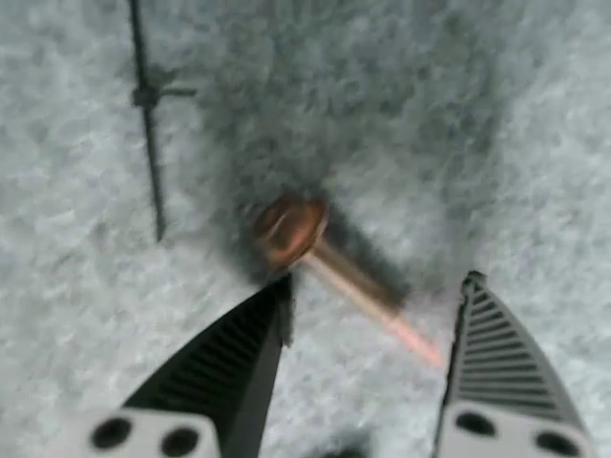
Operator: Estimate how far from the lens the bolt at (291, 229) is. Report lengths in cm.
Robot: I'd say 11.9 cm.
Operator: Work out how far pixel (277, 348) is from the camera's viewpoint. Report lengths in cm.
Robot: 12.4 cm or so.
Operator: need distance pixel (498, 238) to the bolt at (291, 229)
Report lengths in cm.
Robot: About 6.9 cm, straight-line.
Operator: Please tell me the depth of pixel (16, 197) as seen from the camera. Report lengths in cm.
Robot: I'd estimate 11.5 cm.
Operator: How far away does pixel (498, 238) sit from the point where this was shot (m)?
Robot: Approximately 0.139 m.
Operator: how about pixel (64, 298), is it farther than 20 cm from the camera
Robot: No
